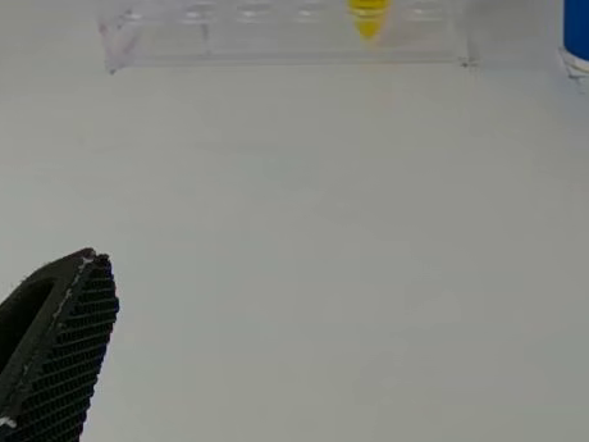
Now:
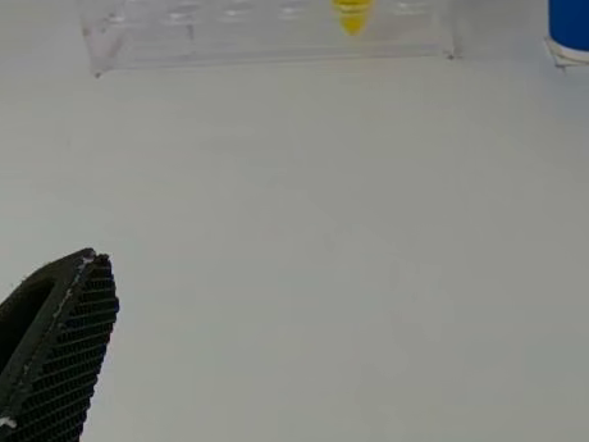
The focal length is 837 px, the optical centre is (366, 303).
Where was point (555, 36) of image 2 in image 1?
[569, 47]
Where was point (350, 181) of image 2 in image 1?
[361, 184]
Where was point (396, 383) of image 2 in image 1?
[402, 387]
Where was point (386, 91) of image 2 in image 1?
[399, 96]
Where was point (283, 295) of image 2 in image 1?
[292, 296]
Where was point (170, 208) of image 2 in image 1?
[181, 205]
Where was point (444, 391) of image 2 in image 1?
[451, 397]
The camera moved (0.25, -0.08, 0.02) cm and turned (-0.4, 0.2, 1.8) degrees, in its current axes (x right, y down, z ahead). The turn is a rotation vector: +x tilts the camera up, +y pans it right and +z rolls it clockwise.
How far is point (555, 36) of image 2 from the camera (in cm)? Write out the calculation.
In image 1: (569, 47)
Lens distortion: small
Without the rotation = (569, 47) rotated by (0.4, -0.2, -1.8) degrees = (558, 35)
Shift in x = 558 - 555 = 3 px, too small to triangulate
Estimated depth ≈ 52.6 cm
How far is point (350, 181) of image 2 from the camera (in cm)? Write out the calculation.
In image 1: (361, 184)
Lens distortion: small
Without the rotation = (361, 184) rotated by (0.4, -0.2, -1.8) degrees = (354, 178)
Shift in x = 354 - 350 = 4 px, too small to triangulate
Estimated depth ≈ 42.3 cm
